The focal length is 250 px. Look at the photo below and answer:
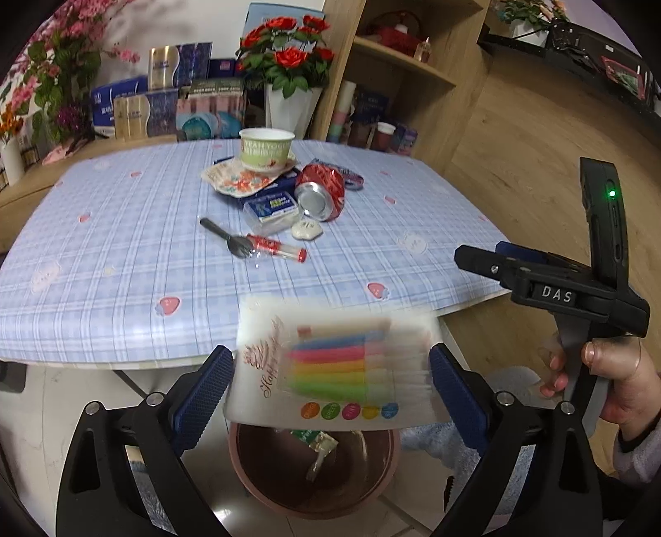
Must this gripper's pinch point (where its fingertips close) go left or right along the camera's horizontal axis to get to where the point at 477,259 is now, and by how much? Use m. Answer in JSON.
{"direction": "right", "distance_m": 0.107}

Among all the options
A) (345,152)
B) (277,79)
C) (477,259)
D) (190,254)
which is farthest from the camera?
(345,152)

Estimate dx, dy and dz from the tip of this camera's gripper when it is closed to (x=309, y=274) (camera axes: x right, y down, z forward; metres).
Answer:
(-0.024, -0.035, 0.192)

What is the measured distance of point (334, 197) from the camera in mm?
432

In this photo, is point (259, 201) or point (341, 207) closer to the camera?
point (259, 201)

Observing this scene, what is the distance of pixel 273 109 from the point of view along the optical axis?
61.3 cm

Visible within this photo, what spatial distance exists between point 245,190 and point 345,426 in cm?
33.5

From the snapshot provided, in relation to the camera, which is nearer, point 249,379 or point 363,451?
point 249,379

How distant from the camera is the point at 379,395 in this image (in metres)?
0.108

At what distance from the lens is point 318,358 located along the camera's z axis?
0.114 meters

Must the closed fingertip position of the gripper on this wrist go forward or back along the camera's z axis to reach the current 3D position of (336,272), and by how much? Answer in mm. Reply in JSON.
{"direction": "forward", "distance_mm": 205}

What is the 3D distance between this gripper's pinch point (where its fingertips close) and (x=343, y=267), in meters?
0.221

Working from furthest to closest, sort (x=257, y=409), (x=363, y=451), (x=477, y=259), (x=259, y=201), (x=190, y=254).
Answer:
(x=363, y=451)
(x=259, y=201)
(x=190, y=254)
(x=477, y=259)
(x=257, y=409)

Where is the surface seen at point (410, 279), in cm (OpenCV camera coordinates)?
(12.0, 0.7, 36.1)

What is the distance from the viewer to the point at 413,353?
115mm

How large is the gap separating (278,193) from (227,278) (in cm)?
15.9

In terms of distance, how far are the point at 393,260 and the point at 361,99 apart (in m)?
0.846

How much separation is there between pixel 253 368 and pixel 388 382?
6.4cm

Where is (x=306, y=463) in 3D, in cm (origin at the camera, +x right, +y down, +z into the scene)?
(-5.1, 43.8, 47.0)

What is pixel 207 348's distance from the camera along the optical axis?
238 millimetres

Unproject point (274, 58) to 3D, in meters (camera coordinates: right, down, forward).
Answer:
(-0.133, -0.536, 0.450)

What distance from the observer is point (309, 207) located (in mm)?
387

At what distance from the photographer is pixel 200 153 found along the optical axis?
19.95 inches

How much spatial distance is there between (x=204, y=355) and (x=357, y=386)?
0.195 metres

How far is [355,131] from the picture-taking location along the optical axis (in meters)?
0.785

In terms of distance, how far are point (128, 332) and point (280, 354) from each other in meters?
0.214

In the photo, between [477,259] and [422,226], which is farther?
[422,226]
